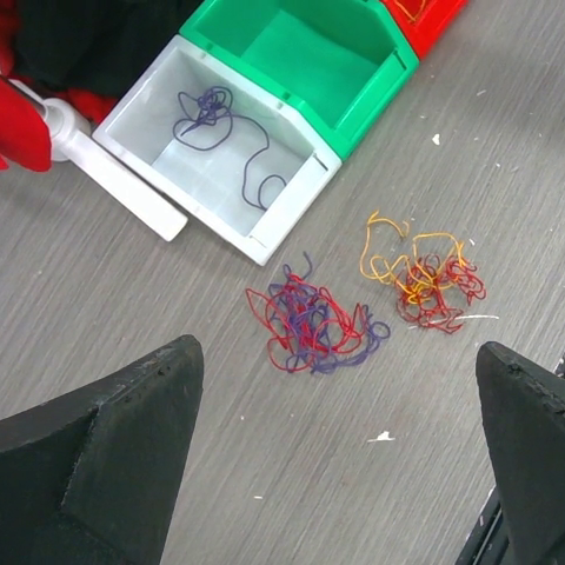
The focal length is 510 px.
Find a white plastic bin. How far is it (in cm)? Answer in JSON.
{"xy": [194, 175], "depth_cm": 50.6}
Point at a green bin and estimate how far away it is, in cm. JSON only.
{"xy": [323, 50], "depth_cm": 51.8}
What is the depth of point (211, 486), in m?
0.448
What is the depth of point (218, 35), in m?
0.481
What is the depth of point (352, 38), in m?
0.494
